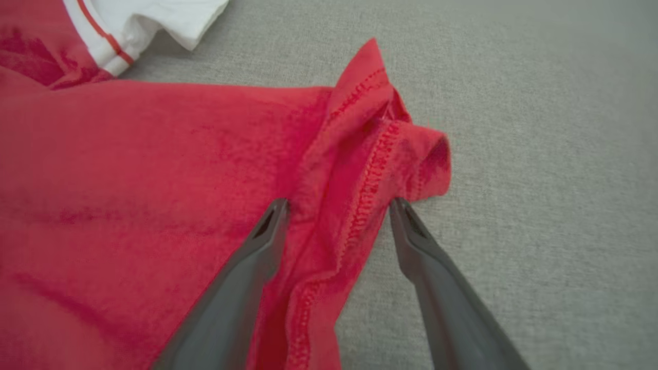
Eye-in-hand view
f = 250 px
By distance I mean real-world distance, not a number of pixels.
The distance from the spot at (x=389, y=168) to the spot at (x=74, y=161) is twelve centimetres.
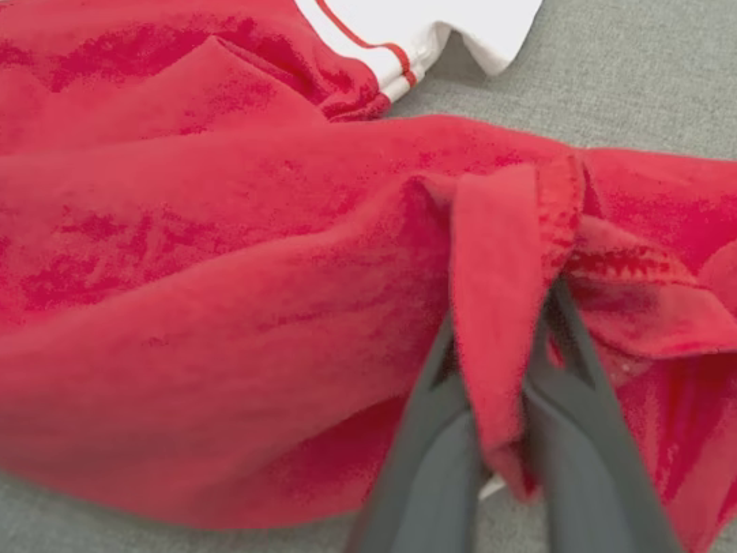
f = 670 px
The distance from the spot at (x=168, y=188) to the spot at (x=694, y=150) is seventeen centimetres.
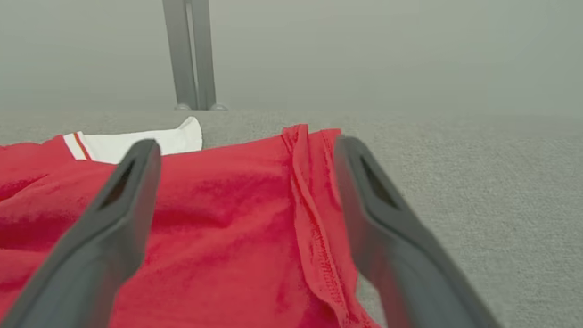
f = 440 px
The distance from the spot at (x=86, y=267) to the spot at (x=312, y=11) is sixty-eight centimetres.
